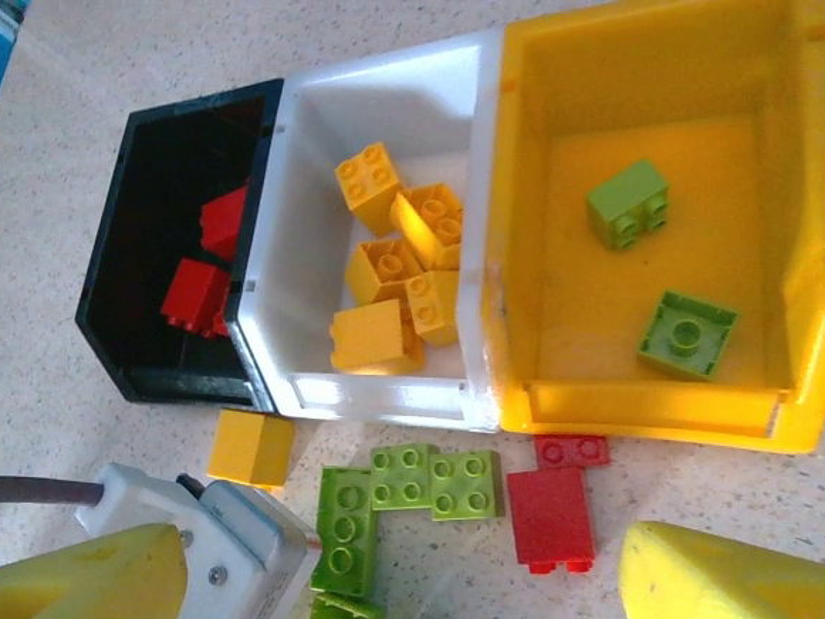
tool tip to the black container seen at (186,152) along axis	12.7 inches
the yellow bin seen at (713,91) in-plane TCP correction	5.9 inches right, then 2.6 inches up
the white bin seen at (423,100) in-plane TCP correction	0.5 inches right, then 2.3 inches up
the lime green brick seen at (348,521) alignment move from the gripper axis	1.0 inches left, then 5.5 inches down
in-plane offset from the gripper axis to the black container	5.6 inches left, then 1.0 inches up
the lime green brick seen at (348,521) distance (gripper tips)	8.3 inches
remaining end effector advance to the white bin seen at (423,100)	10.0 inches
